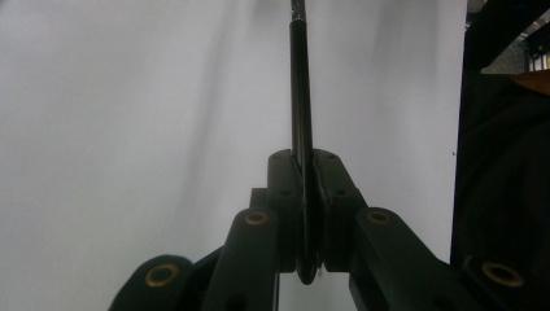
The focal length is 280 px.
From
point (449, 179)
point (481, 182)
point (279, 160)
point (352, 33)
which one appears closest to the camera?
point (279, 160)

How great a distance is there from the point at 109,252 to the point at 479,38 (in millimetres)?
510

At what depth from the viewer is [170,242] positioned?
0.488 feet

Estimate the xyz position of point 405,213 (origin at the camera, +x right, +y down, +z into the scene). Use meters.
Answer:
(0.080, 0.036, 0.174)

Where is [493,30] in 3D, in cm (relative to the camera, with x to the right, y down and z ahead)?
(30.1, -17.3, 38.5)

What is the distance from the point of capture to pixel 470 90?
0.285m

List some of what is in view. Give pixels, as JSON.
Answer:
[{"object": "handle", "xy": [298, 97]}]

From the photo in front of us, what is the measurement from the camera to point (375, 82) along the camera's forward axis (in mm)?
201

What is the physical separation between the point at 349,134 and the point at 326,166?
97 millimetres

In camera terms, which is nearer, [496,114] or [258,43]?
[258,43]

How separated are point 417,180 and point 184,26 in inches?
7.34

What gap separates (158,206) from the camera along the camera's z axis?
0.154 meters

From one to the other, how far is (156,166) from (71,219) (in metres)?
0.049

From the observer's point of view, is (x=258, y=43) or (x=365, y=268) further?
(x=258, y=43)

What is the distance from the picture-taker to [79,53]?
174mm

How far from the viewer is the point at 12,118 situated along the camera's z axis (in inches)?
6.15

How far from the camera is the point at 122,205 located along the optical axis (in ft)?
0.495

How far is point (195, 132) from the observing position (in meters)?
0.170
